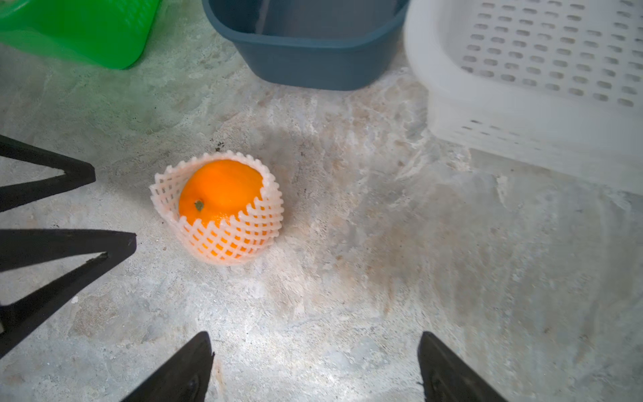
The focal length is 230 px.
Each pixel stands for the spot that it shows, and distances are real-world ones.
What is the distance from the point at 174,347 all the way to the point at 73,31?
0.958ft

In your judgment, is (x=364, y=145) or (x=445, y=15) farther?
(x=364, y=145)

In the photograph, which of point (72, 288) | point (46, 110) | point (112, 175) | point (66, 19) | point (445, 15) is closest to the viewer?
point (445, 15)

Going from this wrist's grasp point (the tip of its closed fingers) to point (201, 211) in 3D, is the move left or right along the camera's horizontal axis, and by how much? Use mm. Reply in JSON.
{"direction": "left", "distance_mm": 82}

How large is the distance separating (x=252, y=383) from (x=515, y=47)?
1.138 feet

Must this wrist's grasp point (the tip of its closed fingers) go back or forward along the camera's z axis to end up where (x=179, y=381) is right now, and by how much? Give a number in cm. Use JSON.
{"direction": "back", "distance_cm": 2.5}

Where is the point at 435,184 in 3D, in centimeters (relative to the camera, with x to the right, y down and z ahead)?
(10.5, -2.2, 19.2)

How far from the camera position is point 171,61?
0.260 m

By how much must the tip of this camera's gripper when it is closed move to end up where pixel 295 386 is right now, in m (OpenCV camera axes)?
(-0.014, 0.089, 0.098)

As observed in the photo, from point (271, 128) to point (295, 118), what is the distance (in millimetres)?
26

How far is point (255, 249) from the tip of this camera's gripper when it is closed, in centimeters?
9.3

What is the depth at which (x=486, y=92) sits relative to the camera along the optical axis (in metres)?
0.094

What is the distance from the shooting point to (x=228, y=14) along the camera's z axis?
20.6 cm

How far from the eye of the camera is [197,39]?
0.840 ft

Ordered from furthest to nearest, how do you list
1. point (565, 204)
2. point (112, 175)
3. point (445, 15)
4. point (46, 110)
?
point (46, 110) → point (112, 175) → point (565, 204) → point (445, 15)

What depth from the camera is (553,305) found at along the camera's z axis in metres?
0.167

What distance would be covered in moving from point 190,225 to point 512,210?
249 millimetres

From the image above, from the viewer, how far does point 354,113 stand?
212 mm

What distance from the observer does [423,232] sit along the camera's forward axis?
189mm

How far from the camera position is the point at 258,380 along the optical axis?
20.0 cm

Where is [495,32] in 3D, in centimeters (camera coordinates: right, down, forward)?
(15.5, -14.0, 19.0)

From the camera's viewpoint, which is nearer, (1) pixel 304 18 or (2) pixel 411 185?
(2) pixel 411 185

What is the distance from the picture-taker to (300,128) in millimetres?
221

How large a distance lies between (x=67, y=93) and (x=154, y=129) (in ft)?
0.477

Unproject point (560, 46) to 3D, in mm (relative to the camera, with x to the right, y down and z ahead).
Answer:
(198, -123, 180)

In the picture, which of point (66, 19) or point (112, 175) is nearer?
point (66, 19)

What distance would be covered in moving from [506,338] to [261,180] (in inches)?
8.49
